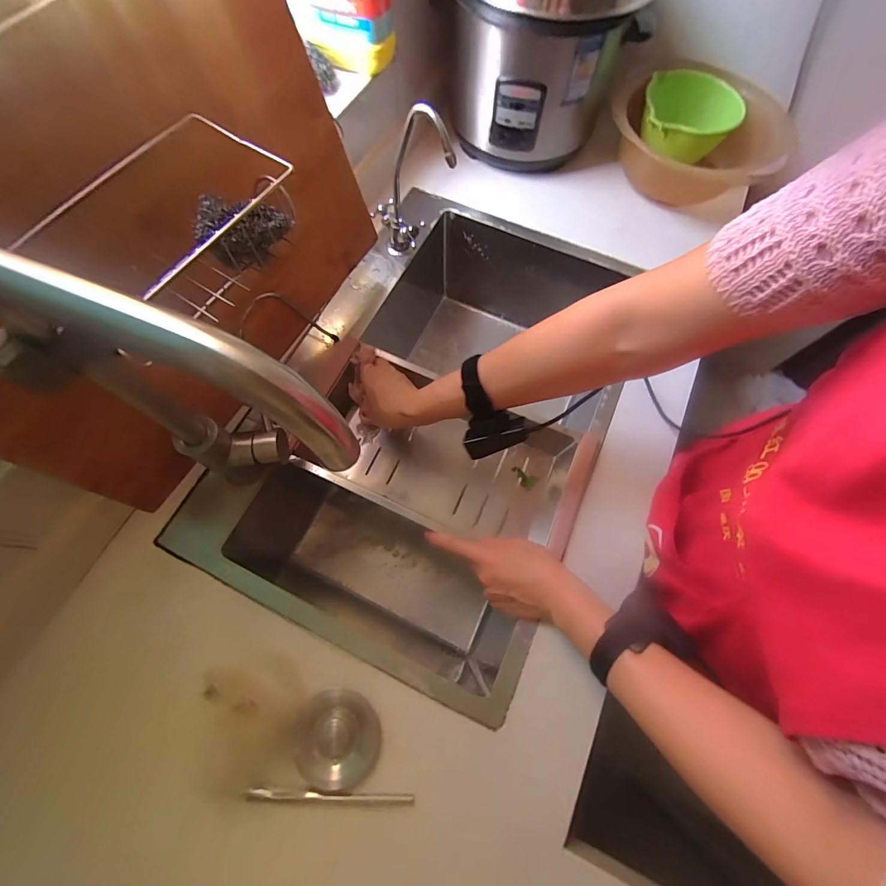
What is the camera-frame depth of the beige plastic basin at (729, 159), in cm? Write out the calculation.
Opposite edges: (617, 128), (795, 130)
Physical size across the view ≈ 31.0 cm
Apparent size = √((795 - 617)² + (130 - 128)²) = 178 px
Focal length ≈ 390 px
Depth = focal length × physical size / apparent size = 390 × 31.0 / 178 = 67.9 cm
